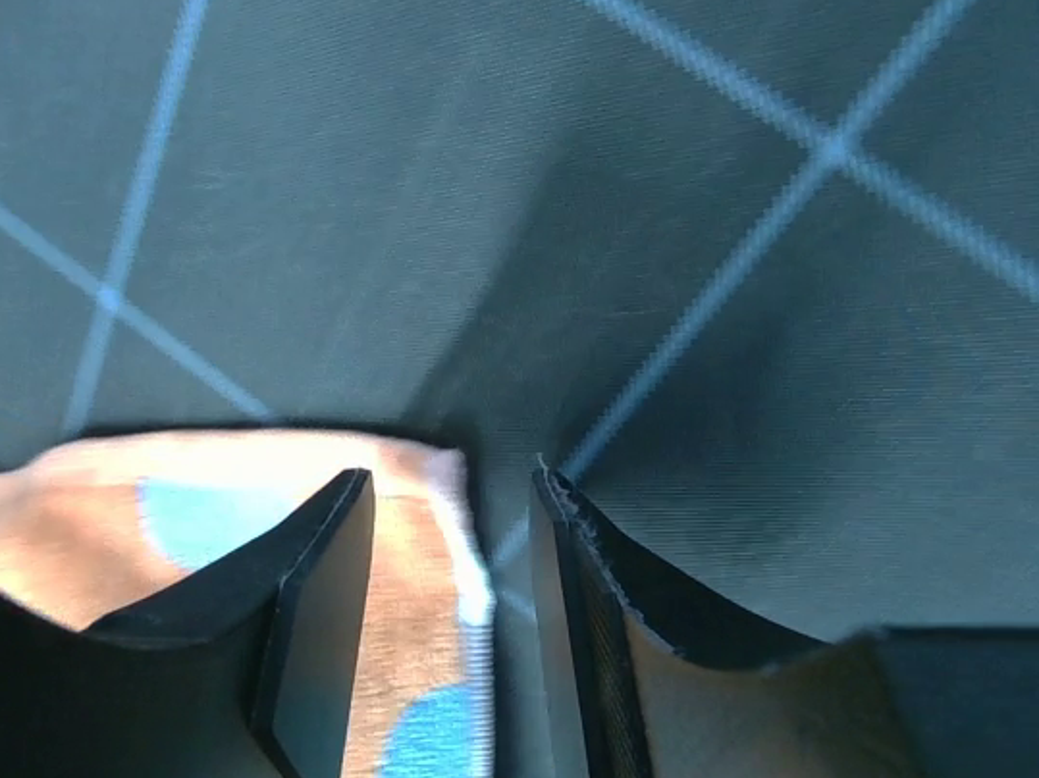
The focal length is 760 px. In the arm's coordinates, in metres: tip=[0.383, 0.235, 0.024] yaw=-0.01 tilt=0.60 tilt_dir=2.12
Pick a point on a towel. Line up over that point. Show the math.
Towel: pixel (79, 532)
Going straight down, the gripper lands at: (459, 474)
Gap right in the image: about -0.092 m
Gap up in the image: about -0.025 m
Image right, in the arm's axes = (cos(yaw), sin(yaw)) = (cos(-0.01), sin(-0.01)) = (1.000, -0.010)
Image up, in the arm's axes = (-sin(yaw), cos(yaw)) = (0.010, 1.000)
Move = gap right * image right + gap up * image up = -0.092 * (1.000, -0.010) + (-0.025) * (0.010, 1.000) = (-0.092, -0.024) m
Goal = tip + move = (0.383, 0.235) + (-0.092, -0.024) = (0.291, 0.211) m
Distance to move = sqrt((-0.092)^2 + (-0.024)^2) = 0.095 m
Lined up before moving (within 0.02 m)? 0.095 >= 0.02, so no
